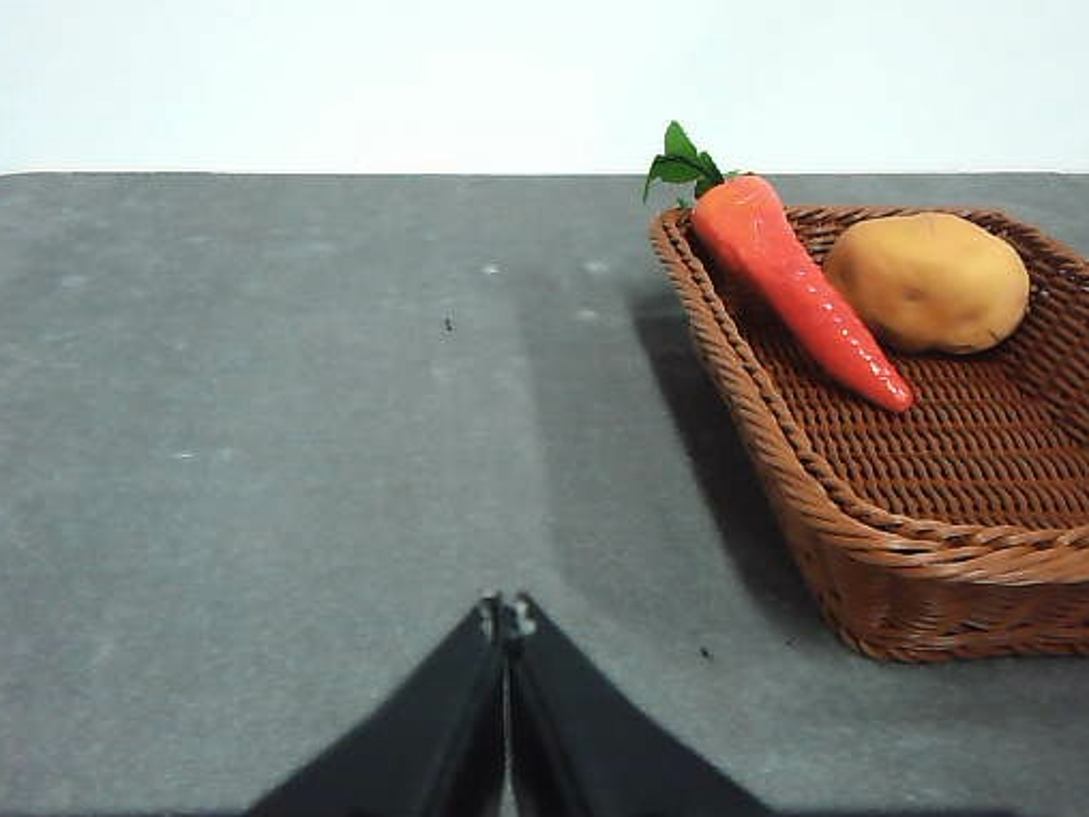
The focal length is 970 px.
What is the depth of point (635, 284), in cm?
56.3
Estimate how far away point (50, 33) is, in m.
0.666
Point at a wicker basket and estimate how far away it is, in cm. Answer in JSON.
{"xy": [946, 541], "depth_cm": 25.5}
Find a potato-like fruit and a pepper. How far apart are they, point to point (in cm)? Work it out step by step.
Potato-like fruit: pixel (935, 284), depth: about 43.8 cm
Pepper: pixel (740, 224), depth: about 45.2 cm
Difference in the image plane: about 8.9 cm
Depth difference = 45.2 - 43.8 = 1.4 cm
Straight-line distance = sqrt(difference in the image plane^2 + depth difference^2) = sqrt(8.9^2 + 1.4^2) = 9.0 cm
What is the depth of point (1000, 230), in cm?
48.7
